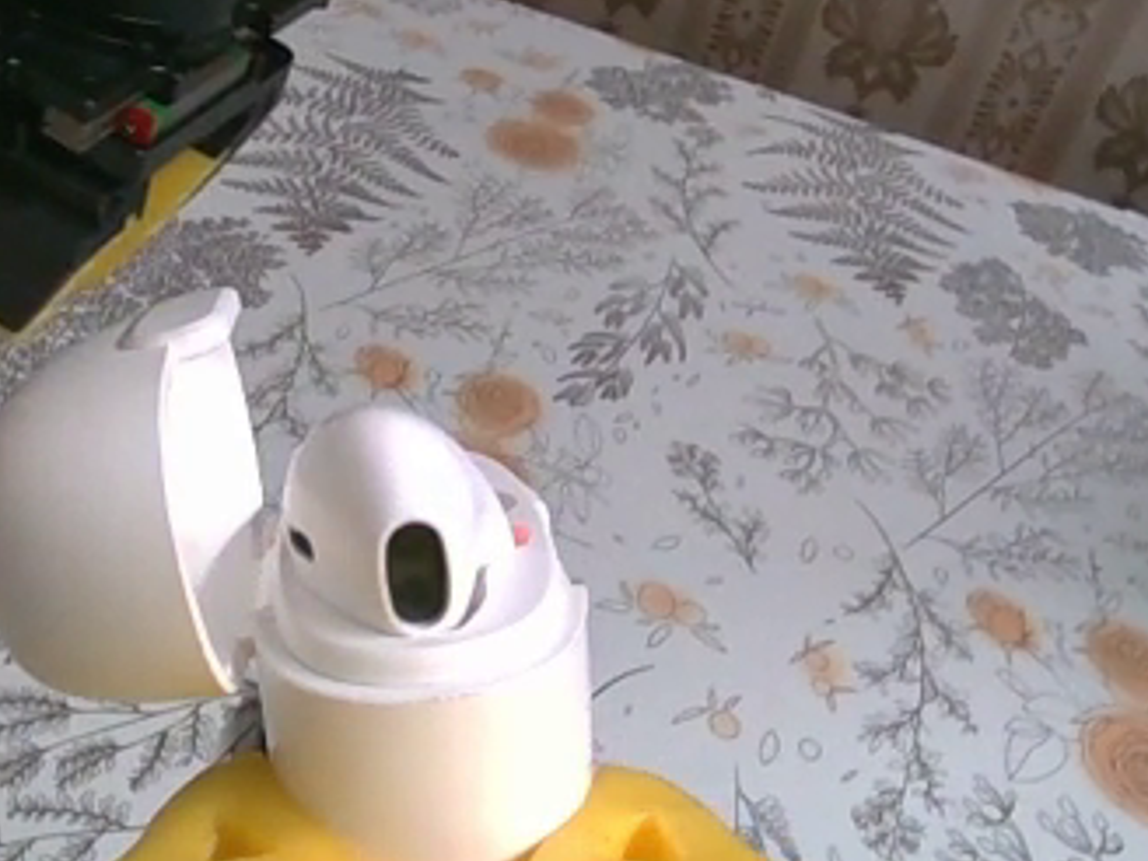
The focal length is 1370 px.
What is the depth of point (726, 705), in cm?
35.9
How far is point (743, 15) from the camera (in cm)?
71.6
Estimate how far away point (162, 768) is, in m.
0.314
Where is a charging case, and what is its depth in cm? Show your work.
Position in the image: (407, 726)
Opposite edges: (29, 380), (570, 813)
Apparent span = sqrt((570 - 29)**2 + (813 - 380)**2) = 693 px
Real span ~ 4.2 cm
Depth = focal length * real span / apparent span = 1370 * 4.2 / 693 = 8.3 cm
